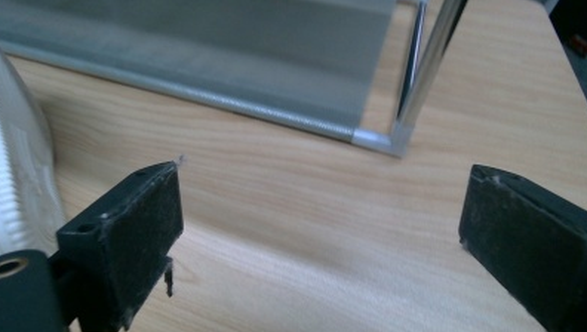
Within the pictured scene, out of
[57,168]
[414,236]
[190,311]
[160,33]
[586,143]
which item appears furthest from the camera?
[160,33]

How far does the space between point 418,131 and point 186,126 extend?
167 mm

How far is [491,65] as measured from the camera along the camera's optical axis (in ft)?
0.966

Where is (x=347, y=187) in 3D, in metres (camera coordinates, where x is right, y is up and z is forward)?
(0.033, -0.013, 0.198)

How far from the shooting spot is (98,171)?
7.83 inches

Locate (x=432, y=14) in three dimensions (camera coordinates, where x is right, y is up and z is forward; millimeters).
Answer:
(151, 165, 348)

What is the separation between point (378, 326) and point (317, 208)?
0.068 metres

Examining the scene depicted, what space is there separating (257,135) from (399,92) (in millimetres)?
124

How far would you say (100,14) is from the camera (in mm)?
322

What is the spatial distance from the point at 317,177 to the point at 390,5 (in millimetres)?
260

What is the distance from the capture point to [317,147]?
21.8 centimetres

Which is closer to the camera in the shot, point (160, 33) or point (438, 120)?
point (438, 120)

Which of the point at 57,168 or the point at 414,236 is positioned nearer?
the point at 414,236

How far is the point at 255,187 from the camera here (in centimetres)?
19.5

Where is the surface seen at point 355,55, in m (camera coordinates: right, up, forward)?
(0.056, 0.100, 0.291)

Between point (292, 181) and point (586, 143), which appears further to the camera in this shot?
point (586, 143)

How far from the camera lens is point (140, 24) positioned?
312mm

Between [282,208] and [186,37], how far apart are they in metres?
0.205

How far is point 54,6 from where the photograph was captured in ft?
1.081

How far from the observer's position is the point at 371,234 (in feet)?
0.582

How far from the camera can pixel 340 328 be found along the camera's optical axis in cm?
14.6

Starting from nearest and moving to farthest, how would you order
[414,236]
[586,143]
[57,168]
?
1. [414,236]
2. [57,168]
3. [586,143]
